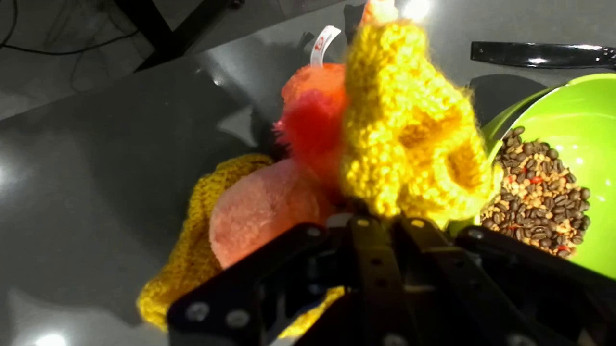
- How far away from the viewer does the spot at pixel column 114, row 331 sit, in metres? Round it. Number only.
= 0.28
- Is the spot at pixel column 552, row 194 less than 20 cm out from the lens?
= Nope
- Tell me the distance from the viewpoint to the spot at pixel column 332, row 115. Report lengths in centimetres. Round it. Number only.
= 16
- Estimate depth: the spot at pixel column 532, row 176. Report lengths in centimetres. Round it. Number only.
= 30
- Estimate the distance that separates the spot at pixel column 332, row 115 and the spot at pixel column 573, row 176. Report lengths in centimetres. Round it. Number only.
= 26
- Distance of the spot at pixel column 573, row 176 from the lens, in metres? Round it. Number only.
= 0.30
